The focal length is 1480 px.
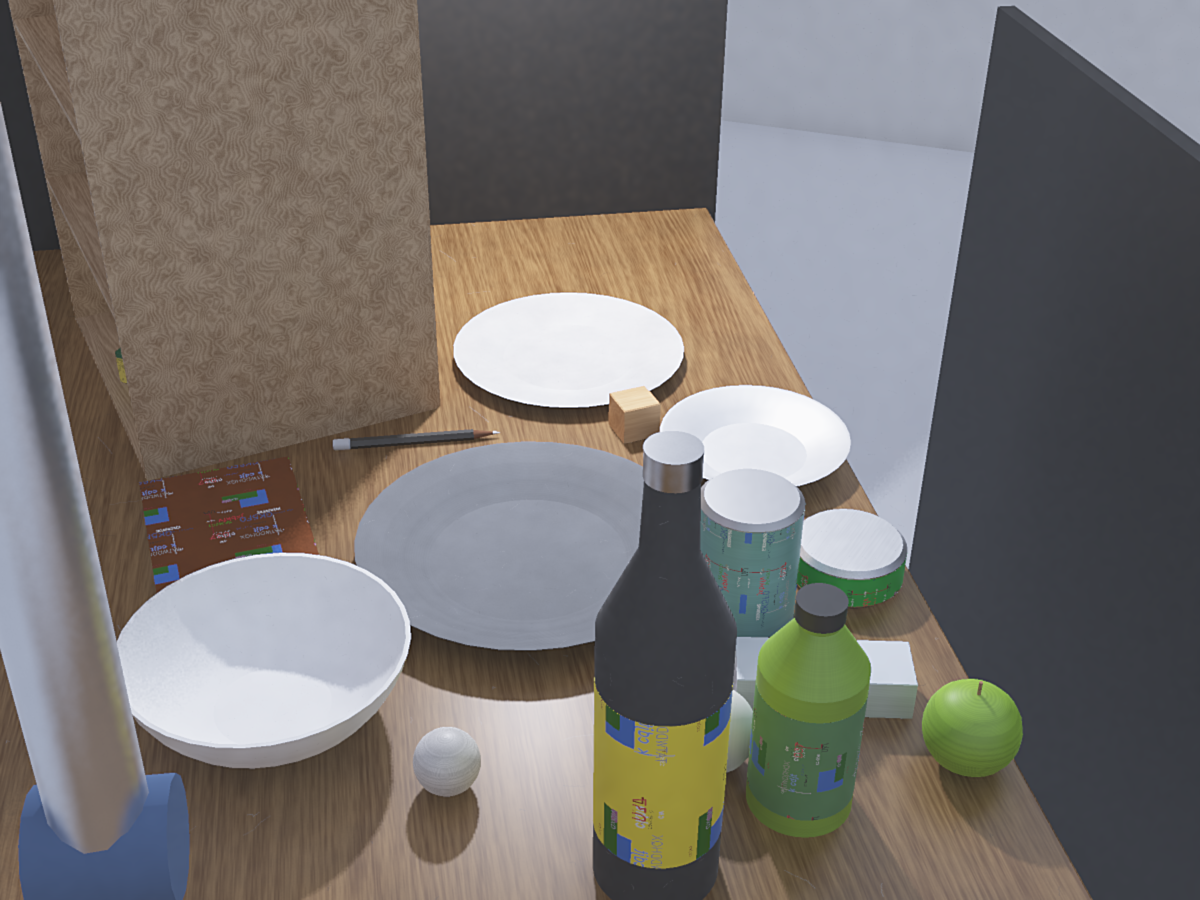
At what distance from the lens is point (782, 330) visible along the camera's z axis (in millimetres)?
2860

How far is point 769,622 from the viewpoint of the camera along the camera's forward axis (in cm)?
104.3

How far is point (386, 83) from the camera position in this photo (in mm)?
1144

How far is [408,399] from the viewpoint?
51.25 inches

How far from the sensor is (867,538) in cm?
110.8

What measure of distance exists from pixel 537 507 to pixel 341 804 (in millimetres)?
334

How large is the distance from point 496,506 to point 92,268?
1.262 feet

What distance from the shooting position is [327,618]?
41.05 inches

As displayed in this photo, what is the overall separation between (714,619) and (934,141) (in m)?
3.085

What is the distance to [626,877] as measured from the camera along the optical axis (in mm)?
850

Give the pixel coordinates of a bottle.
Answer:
(662, 696)

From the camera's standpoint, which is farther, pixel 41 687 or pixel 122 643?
pixel 122 643

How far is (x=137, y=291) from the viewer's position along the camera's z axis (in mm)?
1136

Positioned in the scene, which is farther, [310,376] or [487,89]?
[487,89]

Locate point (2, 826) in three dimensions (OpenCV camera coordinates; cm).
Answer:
(-36.8, 23.2, 91.2)

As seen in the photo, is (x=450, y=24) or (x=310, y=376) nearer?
(x=310, y=376)

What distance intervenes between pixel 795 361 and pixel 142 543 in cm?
177.9

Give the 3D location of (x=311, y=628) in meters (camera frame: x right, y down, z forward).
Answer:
(-0.203, 0.126, 1.043)
